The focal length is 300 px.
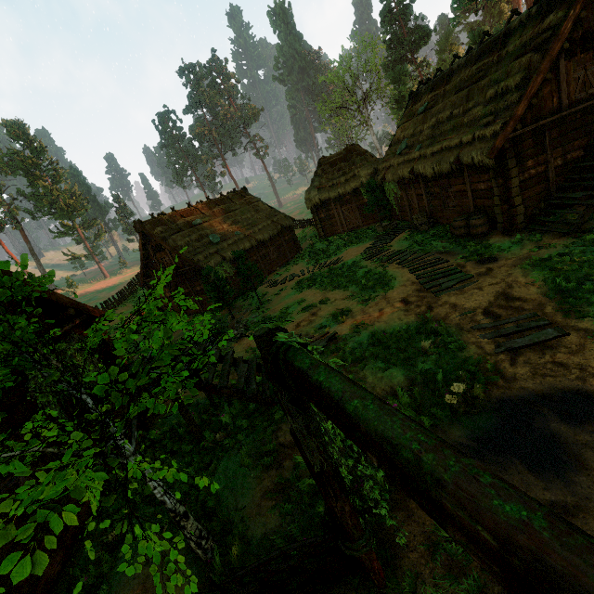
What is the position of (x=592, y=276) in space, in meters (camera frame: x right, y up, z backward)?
(7.41, 0.52, -7.45)

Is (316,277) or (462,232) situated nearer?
(462,232)

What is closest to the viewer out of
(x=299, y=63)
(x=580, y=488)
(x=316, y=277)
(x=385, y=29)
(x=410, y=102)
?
(x=580, y=488)

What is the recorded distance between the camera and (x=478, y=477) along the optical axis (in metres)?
1.07

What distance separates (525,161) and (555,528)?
14877mm

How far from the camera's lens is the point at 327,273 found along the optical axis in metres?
17.9

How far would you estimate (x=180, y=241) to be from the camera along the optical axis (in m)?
21.6

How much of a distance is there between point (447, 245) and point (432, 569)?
12853 millimetres

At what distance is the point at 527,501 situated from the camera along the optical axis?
963 mm

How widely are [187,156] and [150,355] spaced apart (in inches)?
3004

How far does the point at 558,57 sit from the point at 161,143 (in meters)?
75.4

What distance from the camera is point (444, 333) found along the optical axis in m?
7.44

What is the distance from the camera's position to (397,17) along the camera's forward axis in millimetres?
45750

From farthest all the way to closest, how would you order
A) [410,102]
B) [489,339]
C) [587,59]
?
[410,102]
[587,59]
[489,339]

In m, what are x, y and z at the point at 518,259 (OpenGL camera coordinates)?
(7.44, 1.26, -9.98)

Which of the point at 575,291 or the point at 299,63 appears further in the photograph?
the point at 299,63

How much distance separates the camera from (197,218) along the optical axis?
2434cm

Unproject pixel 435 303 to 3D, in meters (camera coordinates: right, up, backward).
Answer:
(4.37, -0.19, -9.34)

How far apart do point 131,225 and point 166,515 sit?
7778cm

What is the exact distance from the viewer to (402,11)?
44.2m

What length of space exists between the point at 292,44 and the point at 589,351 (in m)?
89.8

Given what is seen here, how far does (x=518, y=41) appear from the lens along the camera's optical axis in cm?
1198

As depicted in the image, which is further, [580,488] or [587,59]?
[587,59]
